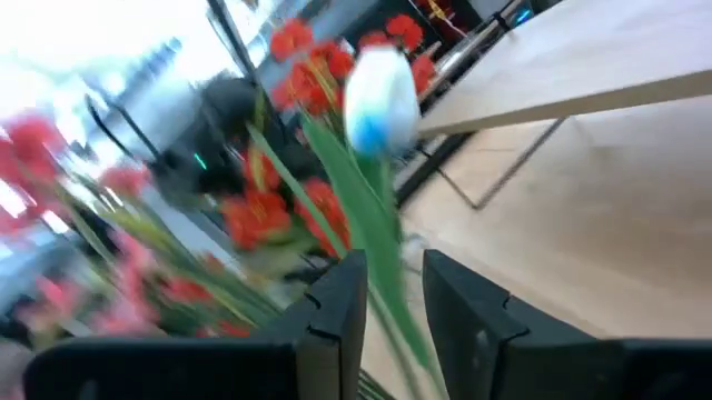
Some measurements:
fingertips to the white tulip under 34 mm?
No
